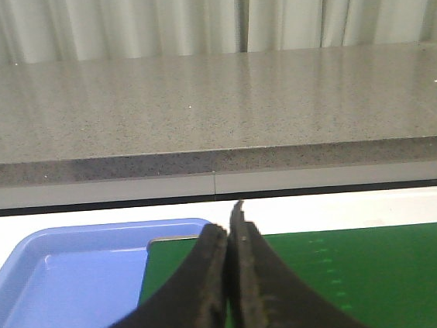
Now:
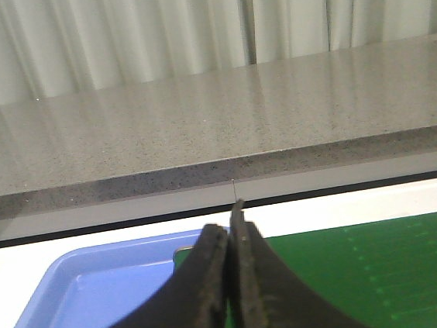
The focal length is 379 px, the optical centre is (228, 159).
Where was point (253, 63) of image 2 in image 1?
[244, 51]
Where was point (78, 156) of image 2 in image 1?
[56, 131]
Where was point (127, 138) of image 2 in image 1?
[108, 117]
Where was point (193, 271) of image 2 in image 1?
on the gripper
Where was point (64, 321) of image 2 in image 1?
[29, 302]
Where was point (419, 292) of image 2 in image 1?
[387, 305]
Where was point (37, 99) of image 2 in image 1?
[16, 64]
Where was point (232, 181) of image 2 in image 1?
[213, 172]
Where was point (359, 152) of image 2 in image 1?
[341, 156]
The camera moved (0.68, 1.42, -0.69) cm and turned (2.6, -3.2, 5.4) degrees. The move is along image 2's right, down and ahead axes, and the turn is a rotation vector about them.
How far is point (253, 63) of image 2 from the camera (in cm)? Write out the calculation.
Match in image 1: (244, 51)
Lens distortion: small
Corrected for the turn = (244, 51) rotated by (-2.6, 3.2, -5.4) degrees = (256, 67)
Disparity in y = 67 - 63 = 4 px, too small to triangulate
Estimated depth: about 116.7 cm
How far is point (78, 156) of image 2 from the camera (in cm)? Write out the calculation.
Match in image 1: (56, 131)
Lens distortion: small
Corrected for the turn = (56, 131) rotated by (-2.6, 3.2, -5.4) degrees = (80, 164)
Disparity in y = 164 - 156 = 8 px, too small to triangulate
Estimated depth: about 69.0 cm
